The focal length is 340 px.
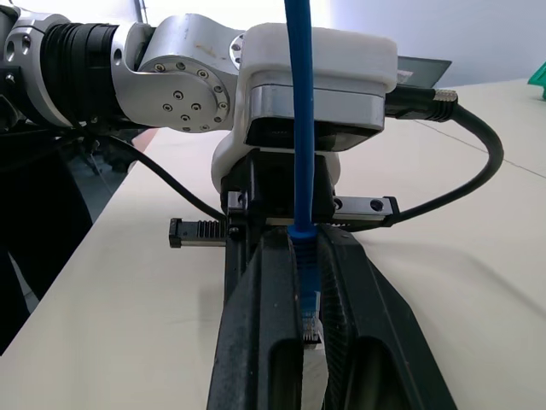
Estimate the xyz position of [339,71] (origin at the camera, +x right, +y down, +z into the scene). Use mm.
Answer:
(20, -38, 96)

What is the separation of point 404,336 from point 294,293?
0.02 m

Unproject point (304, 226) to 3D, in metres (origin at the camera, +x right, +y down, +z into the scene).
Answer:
(0.010, 0.006, 0.092)

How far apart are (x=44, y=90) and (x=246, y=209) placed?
0.14 meters

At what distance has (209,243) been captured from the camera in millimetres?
181

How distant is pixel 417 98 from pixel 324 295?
0.08 meters

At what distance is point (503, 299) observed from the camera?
19.4cm

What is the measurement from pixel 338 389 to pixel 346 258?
0.03 metres

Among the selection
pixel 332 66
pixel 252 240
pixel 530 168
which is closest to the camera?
pixel 332 66

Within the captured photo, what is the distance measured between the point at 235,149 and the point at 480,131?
3.82 inches

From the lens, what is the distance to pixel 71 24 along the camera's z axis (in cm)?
19.4

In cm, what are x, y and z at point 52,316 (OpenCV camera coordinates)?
(-13.5, 6.9, 20.6)

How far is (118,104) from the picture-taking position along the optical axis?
0.632ft

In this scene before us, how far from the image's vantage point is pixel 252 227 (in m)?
0.14

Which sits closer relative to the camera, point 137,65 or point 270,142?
point 270,142

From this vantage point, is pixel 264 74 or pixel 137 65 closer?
pixel 264 74

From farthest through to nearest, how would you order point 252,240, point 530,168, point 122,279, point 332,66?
1. point 530,168
2. point 122,279
3. point 252,240
4. point 332,66

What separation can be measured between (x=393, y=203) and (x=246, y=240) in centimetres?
8.6

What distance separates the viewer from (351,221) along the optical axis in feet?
0.56

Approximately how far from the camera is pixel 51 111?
0.636 ft

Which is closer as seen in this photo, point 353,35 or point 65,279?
point 353,35

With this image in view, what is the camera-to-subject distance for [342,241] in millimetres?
79

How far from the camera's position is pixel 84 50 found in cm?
18.1
